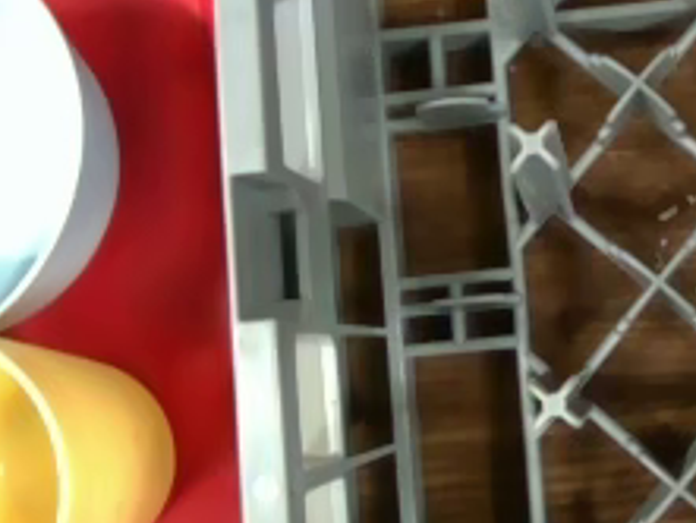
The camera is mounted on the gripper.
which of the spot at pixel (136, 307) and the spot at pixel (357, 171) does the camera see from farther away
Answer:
the spot at pixel (136, 307)
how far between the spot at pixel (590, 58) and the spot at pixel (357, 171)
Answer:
about 72 mm
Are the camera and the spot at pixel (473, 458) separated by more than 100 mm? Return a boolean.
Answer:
true
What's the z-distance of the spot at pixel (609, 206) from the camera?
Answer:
about 282 mm
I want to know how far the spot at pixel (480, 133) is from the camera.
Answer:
about 294 mm
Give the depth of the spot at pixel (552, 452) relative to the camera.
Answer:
about 279 mm
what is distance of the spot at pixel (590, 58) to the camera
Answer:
about 277 mm
